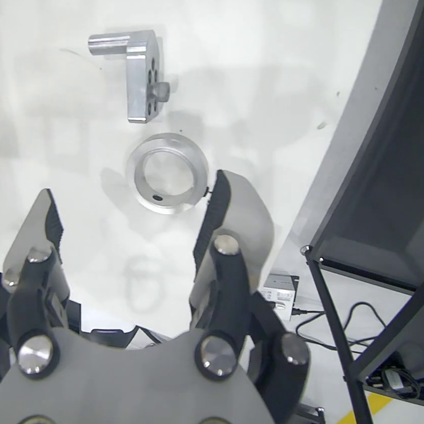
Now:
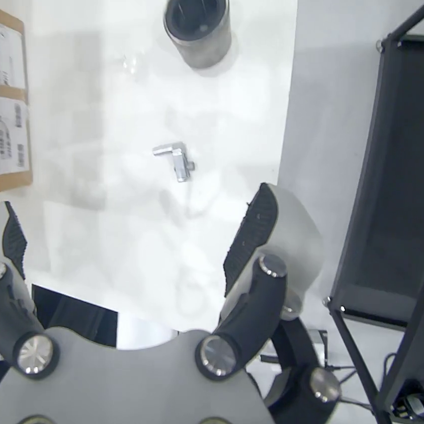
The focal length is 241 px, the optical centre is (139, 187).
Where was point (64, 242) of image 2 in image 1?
out of view
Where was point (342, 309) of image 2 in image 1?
[321, 260]
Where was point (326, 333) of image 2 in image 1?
[298, 278]
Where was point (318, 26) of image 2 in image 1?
out of view
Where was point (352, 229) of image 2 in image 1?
[351, 179]
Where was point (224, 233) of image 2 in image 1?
hidden
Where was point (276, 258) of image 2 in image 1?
moved
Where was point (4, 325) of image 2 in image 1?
on the gripper
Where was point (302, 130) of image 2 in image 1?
hidden
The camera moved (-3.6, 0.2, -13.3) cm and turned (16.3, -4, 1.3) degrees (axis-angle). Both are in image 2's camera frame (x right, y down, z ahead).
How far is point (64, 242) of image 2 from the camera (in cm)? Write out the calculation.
In image 1: out of view, so can't triangulate
Depth ≈ 37.0 cm
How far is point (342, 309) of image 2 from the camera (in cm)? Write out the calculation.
In image 1: (321, 260)
Lens distortion: too large to triangulate
Depth ≈ 70.1 cm
